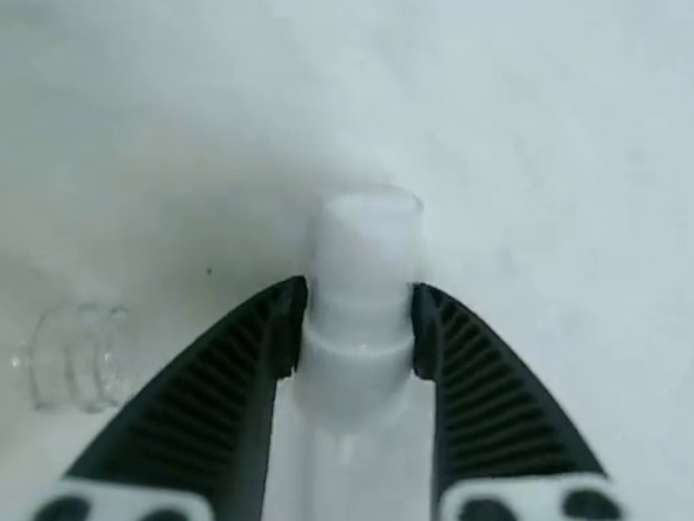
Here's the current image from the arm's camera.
**Question:** Which is nearest the camera out of pixel column 185, row 73 and pixel column 143, row 292?
**Answer:** pixel column 185, row 73

**Question:** Which is nearest the camera out of pixel column 165, row 465 and pixel column 178, row 121?
**Answer:** pixel column 165, row 465

**Question:** Give the 3D distance separating pixel column 102, row 6 and pixel column 200, row 442. Use cm. Leave out the unit.
**Answer:** 7.3

